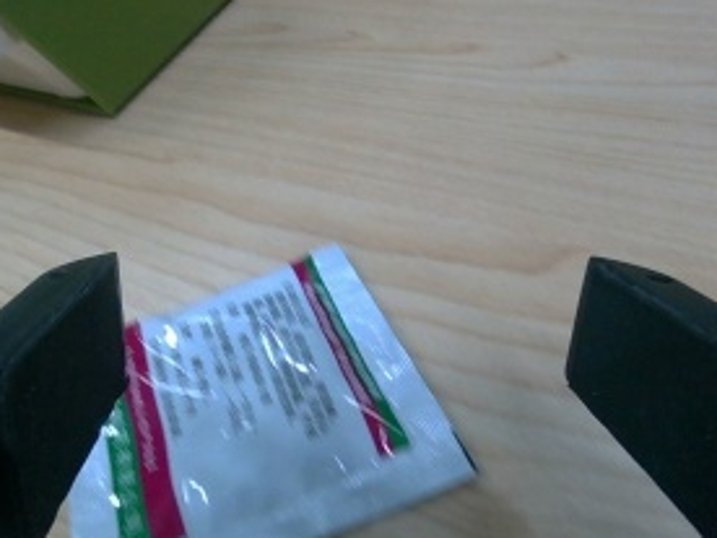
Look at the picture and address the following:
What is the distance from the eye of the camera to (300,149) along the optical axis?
0.647ft

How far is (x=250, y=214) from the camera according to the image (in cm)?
17.8

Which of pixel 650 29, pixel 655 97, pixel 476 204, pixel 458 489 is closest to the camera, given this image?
pixel 458 489

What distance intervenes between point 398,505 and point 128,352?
0.247 ft

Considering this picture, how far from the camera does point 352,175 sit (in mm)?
188

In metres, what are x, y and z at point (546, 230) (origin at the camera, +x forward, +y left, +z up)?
(0.170, -0.054, 0.011)

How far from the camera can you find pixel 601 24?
0.236 meters

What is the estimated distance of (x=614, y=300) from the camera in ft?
0.296

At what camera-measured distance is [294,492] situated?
0.120 m

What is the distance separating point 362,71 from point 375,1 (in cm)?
5.8

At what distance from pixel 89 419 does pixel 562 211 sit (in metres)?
0.143

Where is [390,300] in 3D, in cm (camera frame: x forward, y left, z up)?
(15.6, -0.8, -0.8)

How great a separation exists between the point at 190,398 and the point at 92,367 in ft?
0.185

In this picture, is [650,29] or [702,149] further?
[650,29]

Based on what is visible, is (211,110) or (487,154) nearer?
(487,154)

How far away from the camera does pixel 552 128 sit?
0.198 metres

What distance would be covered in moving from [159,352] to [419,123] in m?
0.121

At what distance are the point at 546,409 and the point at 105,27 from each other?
0.191 meters

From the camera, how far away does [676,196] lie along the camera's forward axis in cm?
17.6

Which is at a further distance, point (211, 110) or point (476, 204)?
point (211, 110)

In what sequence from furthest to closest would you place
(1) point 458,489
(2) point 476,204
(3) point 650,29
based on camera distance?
(3) point 650,29
(2) point 476,204
(1) point 458,489

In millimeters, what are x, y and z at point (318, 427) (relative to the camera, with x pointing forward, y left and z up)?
(126, 9, -35)

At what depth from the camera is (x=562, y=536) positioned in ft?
0.391
